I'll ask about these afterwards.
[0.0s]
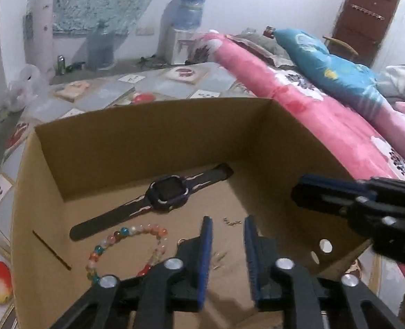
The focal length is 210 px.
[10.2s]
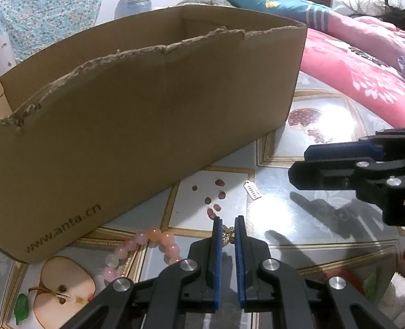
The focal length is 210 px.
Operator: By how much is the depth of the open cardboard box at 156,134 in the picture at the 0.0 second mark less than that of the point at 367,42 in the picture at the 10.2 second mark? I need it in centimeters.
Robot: 16.5 centimeters
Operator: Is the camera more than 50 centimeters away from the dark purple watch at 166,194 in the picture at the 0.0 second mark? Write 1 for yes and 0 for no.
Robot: 0
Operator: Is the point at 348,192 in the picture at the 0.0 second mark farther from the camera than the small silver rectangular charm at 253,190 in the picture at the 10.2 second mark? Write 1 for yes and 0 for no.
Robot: 0
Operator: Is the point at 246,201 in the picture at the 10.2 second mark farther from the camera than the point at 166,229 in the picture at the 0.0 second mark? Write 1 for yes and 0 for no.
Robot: 0
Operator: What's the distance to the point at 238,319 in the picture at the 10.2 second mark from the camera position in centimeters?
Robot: 10.0 centimeters
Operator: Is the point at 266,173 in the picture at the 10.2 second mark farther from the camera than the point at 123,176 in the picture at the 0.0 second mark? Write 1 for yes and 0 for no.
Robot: 0
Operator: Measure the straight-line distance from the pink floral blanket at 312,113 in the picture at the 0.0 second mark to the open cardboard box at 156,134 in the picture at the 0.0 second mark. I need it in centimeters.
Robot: 37.5 centimeters
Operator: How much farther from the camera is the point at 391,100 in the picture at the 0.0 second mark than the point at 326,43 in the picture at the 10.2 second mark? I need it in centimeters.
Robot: 31.1 centimeters
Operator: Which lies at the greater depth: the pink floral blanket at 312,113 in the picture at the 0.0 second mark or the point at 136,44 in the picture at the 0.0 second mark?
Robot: the point at 136,44 in the picture at the 0.0 second mark
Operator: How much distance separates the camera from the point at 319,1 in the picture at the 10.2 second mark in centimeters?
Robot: 172.2 centimeters
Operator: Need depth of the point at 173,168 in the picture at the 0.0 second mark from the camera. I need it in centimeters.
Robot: 28.5 centimeters
